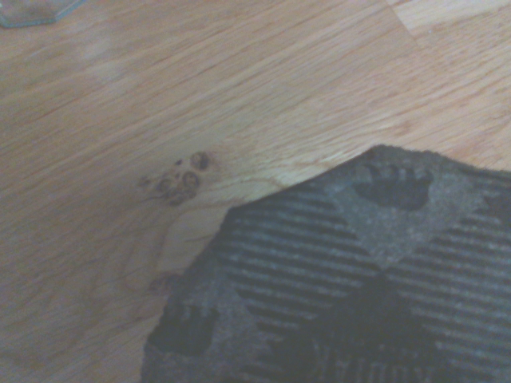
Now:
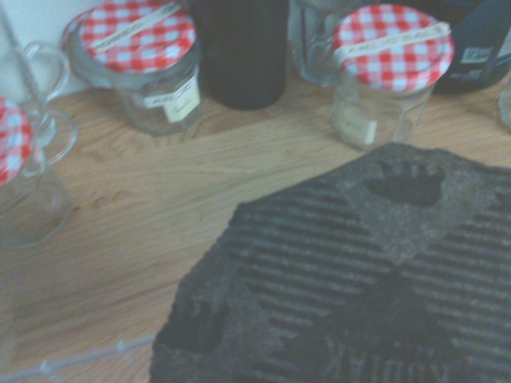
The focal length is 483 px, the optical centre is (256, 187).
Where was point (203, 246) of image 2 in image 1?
out of view
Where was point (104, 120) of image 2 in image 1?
out of view
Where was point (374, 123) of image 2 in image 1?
out of view
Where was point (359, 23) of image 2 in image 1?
out of view
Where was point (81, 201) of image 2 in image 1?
out of view
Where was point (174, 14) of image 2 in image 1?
out of view
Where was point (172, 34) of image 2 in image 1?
out of view
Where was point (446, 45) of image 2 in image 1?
out of view
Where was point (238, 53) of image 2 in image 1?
out of view
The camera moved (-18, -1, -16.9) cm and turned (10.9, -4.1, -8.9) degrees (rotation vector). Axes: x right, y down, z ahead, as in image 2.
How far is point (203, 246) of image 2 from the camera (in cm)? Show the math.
Match in image 1: out of view, so can't triangulate
Estimated depth ≈ 36.4 cm
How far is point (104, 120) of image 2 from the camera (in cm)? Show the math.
Match in image 1: out of view, so can't triangulate
Estimated depth ≈ 42.7 cm
